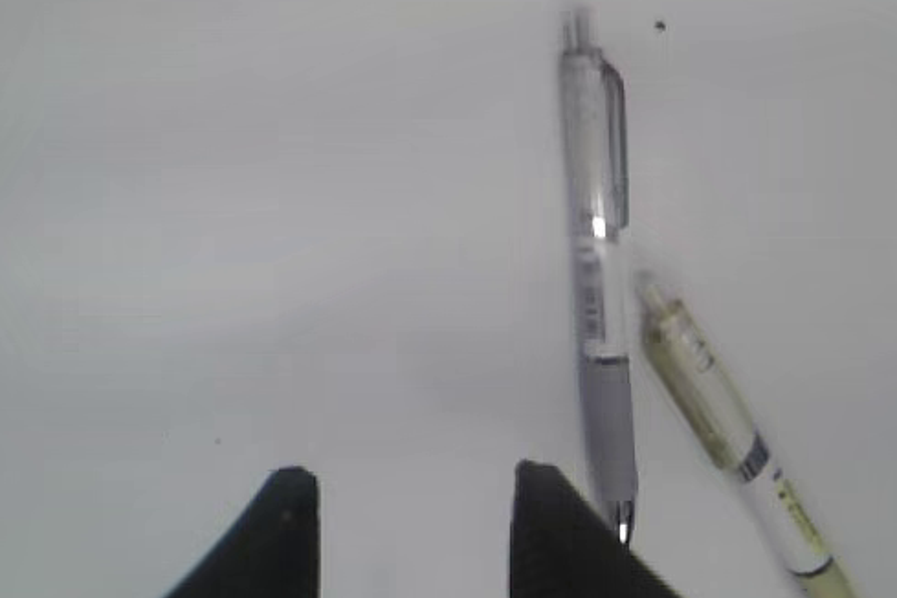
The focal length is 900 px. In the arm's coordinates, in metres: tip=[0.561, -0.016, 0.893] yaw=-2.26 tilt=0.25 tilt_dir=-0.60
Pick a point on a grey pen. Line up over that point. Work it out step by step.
Grey pen: pixel (600, 309)
Where the gripper would land: (418, 353)
Error right in the picture ≈ 0.049 m
Error up in the picture ≈ 0.013 m
Picture right, in the arm's axes = (cos(yaw), sin(yaw)) = (cos(-2.26), sin(-2.26)) = (-0.636, -0.772)
Picture up, in the arm's axes = (-sin(yaw), cos(yaw)) = (0.772, -0.636)
Move = error right × picture right + error up × picture up = 0.049 × (-0.636, -0.772) + 0.013 × (0.772, -0.636) = (-0.021, -0.046) m
Goal = tip + move = (0.561, -0.016) + (-0.021, -0.046) = (0.540, -0.062) m
Distance to move = √((-0.021)² + (-0.046)²) = 0.051 m
Already lined up (within 0.02 m)? 0.051 ≥ 0.02, so no
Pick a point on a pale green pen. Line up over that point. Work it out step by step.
Pale green pen: pixel (764, 501)
Where the gripper would land: (418, 353)
Error right in the picture ≈ 0.096 m
Error up in the picture ≈ -0.039 m
Picture right, in the arm's axes = (cos(yaw), sin(yaw)) = (cos(-2.26), sin(-2.26)) = (-0.636, -0.772)
Picture up, in the arm's axes = (-sin(yaw), cos(yaw)) = (0.772, -0.636)
Move = error right × picture right + error up × picture up = 0.096 × (-0.636, -0.772) + (-0.039) × (0.772, -0.636) = (-0.091, -0.049) m
Goal = tip + move = (0.561, -0.016) + (-0.091, -0.049) = (0.470, -0.065) m
Distance to move = √((-0.091)² + (-0.049)²) = 0.103 m
Already lined up (within 0.02 m)? 0.103 ≥ 0.02, so no
